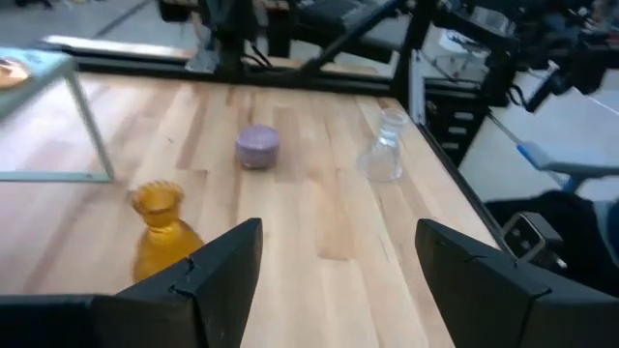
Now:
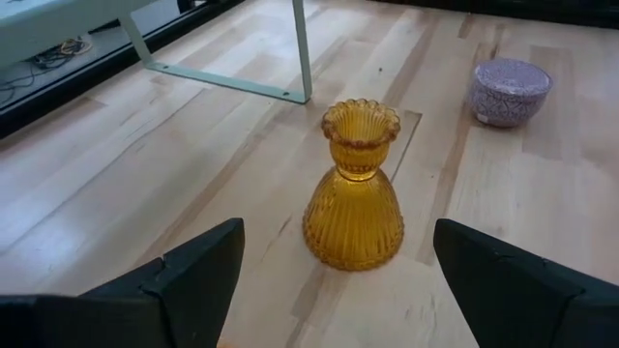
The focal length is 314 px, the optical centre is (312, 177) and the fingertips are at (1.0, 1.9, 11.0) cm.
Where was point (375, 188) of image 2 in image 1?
[180, 232]
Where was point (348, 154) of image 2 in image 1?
[155, 218]
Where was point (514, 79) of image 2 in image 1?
[259, 139]
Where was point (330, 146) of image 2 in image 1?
[140, 216]
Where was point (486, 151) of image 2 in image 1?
[254, 187]
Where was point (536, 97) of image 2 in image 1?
[273, 148]
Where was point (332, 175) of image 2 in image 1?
[147, 233]
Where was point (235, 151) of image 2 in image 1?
[50, 238]
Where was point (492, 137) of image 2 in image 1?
[256, 176]
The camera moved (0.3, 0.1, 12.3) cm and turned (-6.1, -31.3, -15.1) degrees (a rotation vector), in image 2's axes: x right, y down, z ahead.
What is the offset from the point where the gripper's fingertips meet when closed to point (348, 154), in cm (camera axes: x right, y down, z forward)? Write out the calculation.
In image 1: (155, 218)
Lens distortion: small, but the point shifts too little to triangulate reliably
Depth by eye ~ 14.9 cm
Right of the camera = (x - centre x) * depth / focal length = (348 - 312) * 14.9 / 314 = 1.7 cm
Down from the camera = (y - centre y) * depth / focal length = (154 - 177) * 14.9 / 314 = -1.1 cm
From the fingertips = (right, down, depth) - fingertips = (1.7, -1.1, 14.9) - (1.0, 1.9, 11.0) = (0.7, -3.0, 3.9) cm
Between the fingers? no
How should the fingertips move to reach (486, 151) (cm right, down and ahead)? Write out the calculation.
In image 1: (254, 187)
Lens distortion: small
With the camera's turn undone = (254, 187) rotated by (6.1, 31.3, 15.1) degrees = (434, 160)
Shift in x = 434 - 486 = -52 px
Pixels from centre = 434 - 312 = 122 px
Depth = (focal length * move right - pixels from centre * move ahead) / shift = (314 * 0.3 - 122 * 12.3) / (-52) = (94.2 - 1500.6) / (-52) = -1406.4 / (-52) = 27.0 cm
Right of the camera ~ 15.1 cm
Down from the camera ~ -2.2 cm
From the fingertips = (right, down, depth) - fingertips = (15.1, -2.2, 27.0) - (1.0, 1.9, 11.0) = (14.1, -4.1, 16.0) cm
Between the fingers? no
